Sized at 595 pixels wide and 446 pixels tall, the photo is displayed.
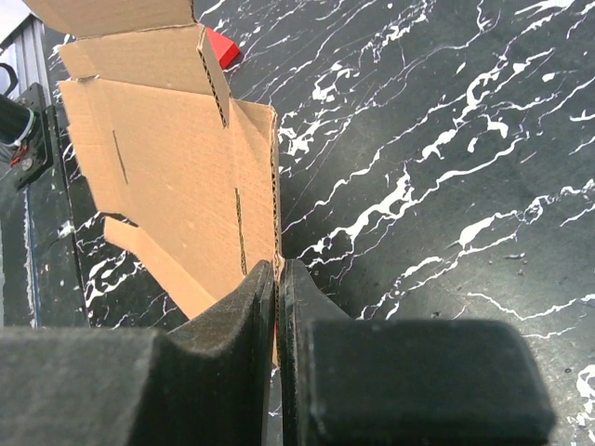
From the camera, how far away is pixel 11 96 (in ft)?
2.056

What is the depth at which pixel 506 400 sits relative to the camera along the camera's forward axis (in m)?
0.036

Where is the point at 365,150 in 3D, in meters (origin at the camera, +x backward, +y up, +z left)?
(-0.294, 0.061, -0.054)

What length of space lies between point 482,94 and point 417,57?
0.215 ft

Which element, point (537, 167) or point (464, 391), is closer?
point (464, 391)

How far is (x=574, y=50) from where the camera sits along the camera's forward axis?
250 millimetres

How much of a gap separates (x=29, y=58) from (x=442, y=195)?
757mm

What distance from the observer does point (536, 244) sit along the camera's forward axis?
0.222 meters

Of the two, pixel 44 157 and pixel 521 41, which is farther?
pixel 44 157

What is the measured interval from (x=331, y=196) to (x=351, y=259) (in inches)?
2.19

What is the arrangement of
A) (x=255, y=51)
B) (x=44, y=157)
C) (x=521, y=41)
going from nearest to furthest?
(x=521, y=41)
(x=255, y=51)
(x=44, y=157)

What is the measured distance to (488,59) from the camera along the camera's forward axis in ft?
0.899

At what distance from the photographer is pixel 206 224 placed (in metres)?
0.230

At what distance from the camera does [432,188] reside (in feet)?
0.855

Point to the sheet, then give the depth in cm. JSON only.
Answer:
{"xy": [167, 139], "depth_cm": 23.0}

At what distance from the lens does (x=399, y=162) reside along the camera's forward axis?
27.8 centimetres

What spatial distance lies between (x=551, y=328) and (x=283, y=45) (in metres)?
0.337

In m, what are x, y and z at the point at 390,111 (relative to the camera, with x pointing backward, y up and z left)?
(-0.296, 0.094, -0.075)
